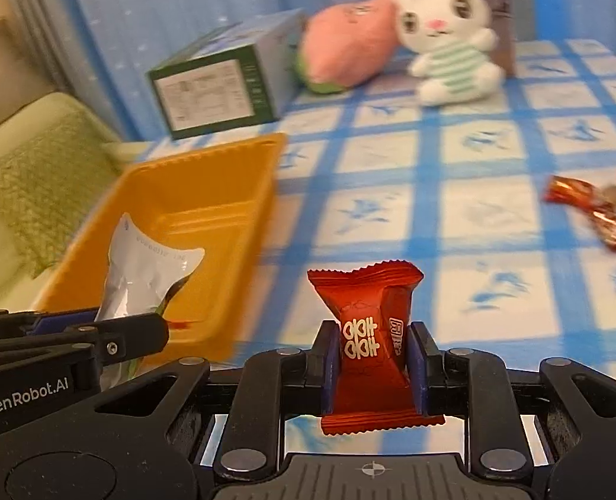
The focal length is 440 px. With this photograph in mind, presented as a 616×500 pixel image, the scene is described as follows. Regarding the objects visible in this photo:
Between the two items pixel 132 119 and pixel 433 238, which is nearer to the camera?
pixel 433 238

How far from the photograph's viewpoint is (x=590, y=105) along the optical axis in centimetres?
45.2

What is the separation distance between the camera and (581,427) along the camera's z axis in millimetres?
58

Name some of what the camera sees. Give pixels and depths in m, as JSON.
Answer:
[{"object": "red packet", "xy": [371, 338], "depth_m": 0.133}, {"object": "bench", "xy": [493, 232], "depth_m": 0.356}]

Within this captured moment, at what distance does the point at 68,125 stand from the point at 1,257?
46.9 centimetres

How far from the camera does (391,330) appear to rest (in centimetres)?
13.5

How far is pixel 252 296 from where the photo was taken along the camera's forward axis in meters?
0.388

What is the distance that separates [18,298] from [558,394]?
4.758 ft

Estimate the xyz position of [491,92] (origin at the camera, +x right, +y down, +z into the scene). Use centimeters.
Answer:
(23.2, -20.3, 50.9)

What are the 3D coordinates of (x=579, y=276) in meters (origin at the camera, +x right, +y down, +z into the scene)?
(0.203, 0.023, 0.290)

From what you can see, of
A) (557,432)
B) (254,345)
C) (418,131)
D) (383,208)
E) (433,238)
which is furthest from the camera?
(418,131)

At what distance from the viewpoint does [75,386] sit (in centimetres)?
12.9

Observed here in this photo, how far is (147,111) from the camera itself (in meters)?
1.382

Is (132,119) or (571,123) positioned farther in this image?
(132,119)

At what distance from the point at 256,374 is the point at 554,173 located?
0.398 m

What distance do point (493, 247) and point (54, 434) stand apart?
344 millimetres

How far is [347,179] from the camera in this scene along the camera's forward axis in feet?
1.567

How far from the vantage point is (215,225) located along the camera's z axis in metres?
0.488
